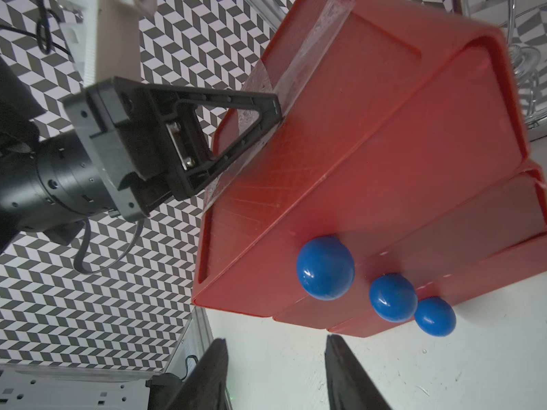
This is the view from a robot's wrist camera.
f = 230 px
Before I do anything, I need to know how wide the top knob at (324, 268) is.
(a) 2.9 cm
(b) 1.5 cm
a
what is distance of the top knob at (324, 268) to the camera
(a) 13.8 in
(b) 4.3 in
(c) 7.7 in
b
